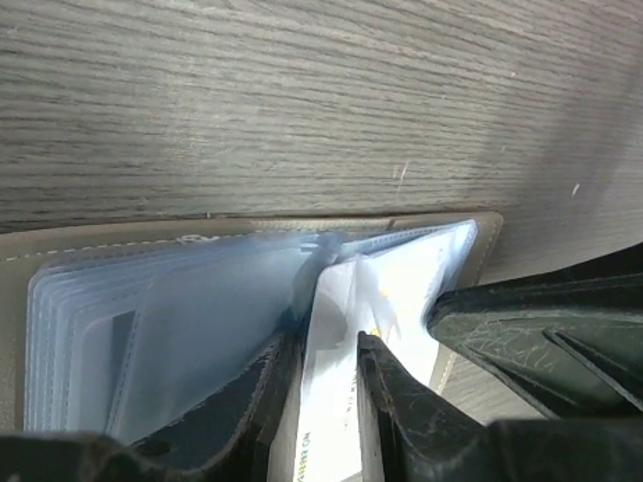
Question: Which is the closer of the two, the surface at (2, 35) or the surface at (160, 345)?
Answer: The surface at (2, 35), by the look of it.

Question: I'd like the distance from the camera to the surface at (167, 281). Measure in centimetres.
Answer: Approximately 11.5 centimeters.

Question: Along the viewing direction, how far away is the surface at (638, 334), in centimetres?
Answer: It's 16.1 centimeters away.

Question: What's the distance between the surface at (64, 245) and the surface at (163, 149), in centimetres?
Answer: They're about 2.6 centimeters apart.

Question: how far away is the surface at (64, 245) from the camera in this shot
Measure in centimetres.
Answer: I'd estimate 10.3 centimeters.

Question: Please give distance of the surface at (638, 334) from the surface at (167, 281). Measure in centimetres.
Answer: I get 13.8 centimeters.

